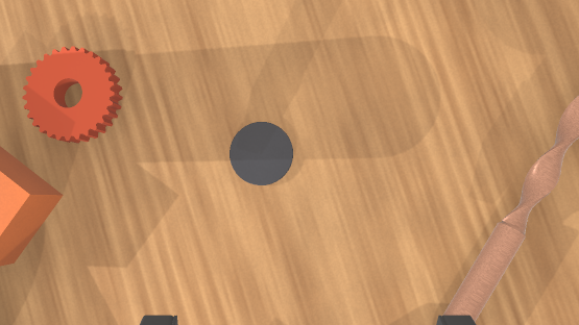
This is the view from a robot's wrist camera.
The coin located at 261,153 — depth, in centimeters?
17.4 centimeters
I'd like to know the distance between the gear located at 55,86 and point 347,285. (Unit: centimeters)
13.3 centimeters
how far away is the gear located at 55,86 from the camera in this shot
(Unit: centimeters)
17.6 centimeters
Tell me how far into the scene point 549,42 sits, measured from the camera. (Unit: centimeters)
17.2 centimeters
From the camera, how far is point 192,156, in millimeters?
178 millimeters
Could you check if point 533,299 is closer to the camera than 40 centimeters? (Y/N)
Y
